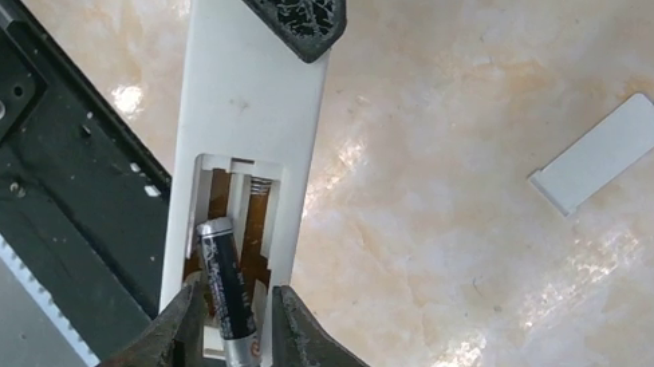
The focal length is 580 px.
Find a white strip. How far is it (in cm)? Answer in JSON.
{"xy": [637, 127], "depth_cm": 26.6}
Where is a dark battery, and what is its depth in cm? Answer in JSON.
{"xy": [215, 231], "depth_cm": 15.5}
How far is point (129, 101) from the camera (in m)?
0.356
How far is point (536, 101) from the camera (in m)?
0.279
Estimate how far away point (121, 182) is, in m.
0.367
